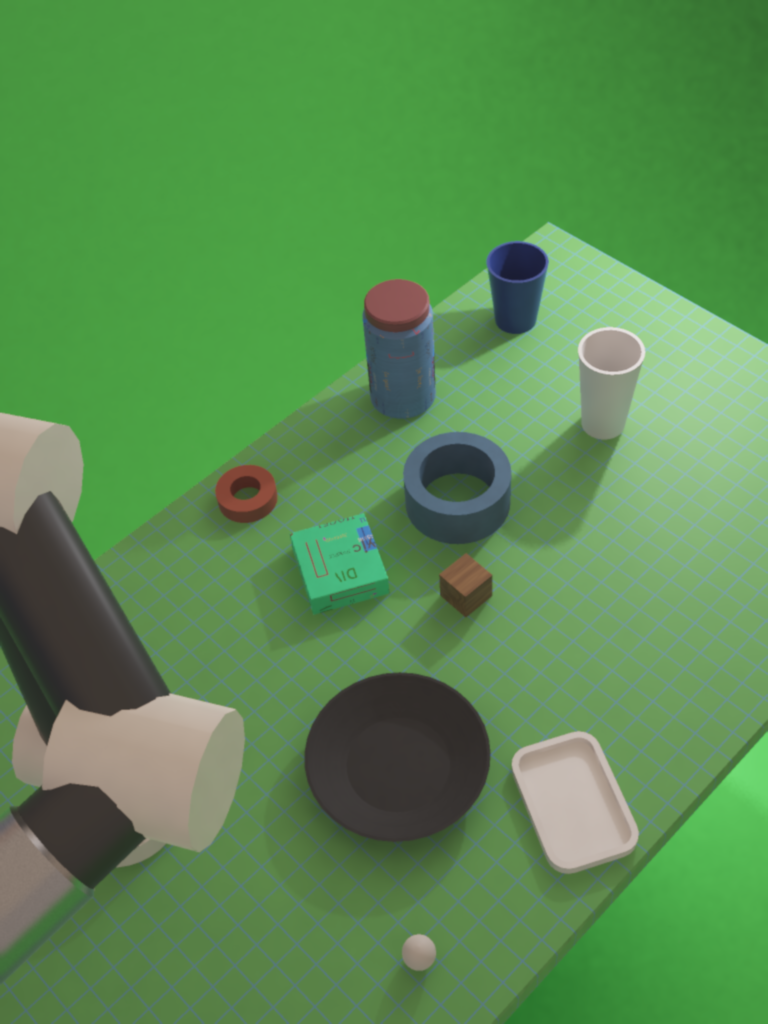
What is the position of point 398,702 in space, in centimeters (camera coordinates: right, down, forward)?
(1.3, 17.4, 115.1)

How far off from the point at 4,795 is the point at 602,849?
0.528 metres

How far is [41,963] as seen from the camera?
1.033m

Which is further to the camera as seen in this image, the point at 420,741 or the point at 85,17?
the point at 85,17

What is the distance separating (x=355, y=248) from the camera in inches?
100.06

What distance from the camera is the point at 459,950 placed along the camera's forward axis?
1.019m

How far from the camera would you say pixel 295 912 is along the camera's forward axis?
3.434 ft

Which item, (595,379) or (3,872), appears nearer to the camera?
(3,872)

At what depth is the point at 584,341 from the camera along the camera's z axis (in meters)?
1.282

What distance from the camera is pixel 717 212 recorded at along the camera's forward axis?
100.11 inches

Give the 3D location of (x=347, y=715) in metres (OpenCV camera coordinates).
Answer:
(-0.033, 0.184, 1.141)

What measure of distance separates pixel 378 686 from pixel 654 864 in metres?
0.754

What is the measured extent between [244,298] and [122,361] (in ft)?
0.893

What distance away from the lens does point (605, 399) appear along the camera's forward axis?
1.285m

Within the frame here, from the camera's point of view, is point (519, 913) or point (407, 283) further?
point (407, 283)

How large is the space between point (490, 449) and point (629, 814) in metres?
0.395

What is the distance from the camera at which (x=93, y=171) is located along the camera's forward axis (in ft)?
9.022

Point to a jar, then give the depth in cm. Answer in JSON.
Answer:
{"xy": [399, 348], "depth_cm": 128.6}

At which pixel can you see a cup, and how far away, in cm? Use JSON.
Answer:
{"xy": [516, 296], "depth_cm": 139.2}
